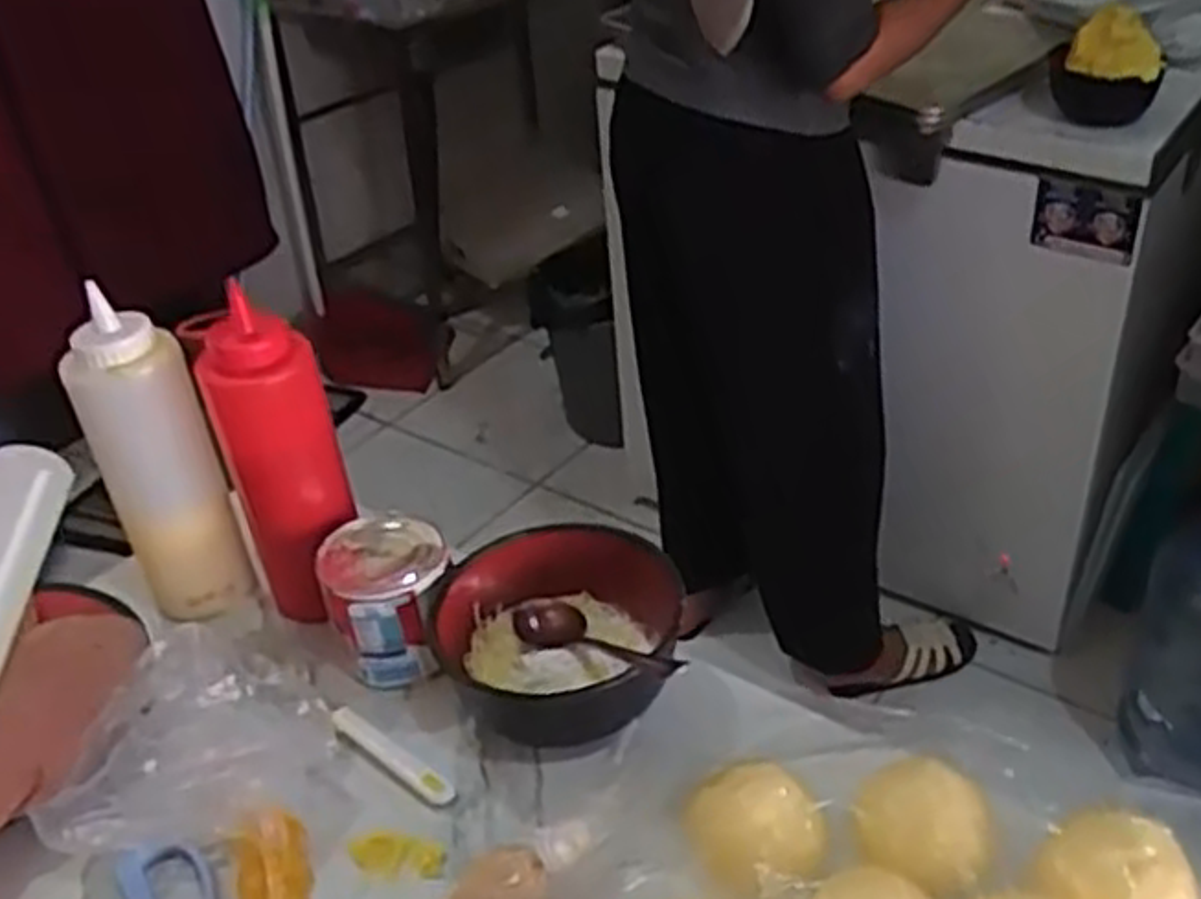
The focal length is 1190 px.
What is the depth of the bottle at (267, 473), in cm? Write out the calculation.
Edge pixels: (226, 313), (326, 617)
Physical size ≈ 19.8 cm
Size in pixels = √((326 - 226)² + (617 - 313)²) = 320 px
Distance = focal length · physical size / size in pixels = 1190 · 19.8 / 320 = 73.6 cm
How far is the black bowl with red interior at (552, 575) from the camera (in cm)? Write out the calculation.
Edge pixels: (430, 621), (679, 621)
Physical size ≈ 14.9 cm
Size in pixels = 679 - 430 = 249 px
Distance = focal length · physical size / size in pixels = 1190 · 14.9 / 249 = 71.2 cm
